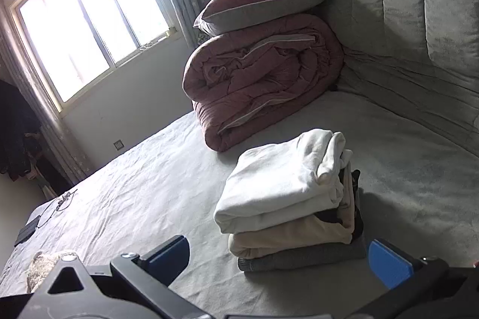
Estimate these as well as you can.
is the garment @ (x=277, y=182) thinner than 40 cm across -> yes
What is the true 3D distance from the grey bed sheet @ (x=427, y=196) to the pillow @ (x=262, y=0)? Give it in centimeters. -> 65.4 cm
